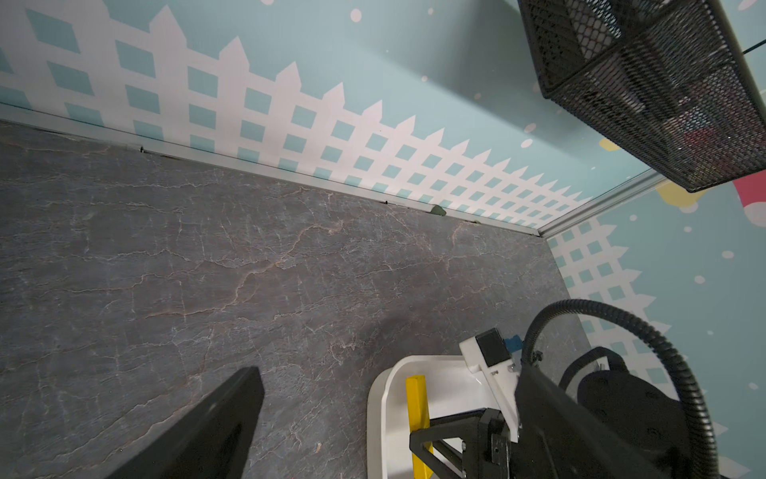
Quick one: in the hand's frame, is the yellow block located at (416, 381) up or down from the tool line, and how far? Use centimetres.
down: 20.1 centimetres
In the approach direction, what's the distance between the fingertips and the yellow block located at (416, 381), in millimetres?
145 millimetres
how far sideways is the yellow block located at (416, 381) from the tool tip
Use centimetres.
right: 3.6 centimetres
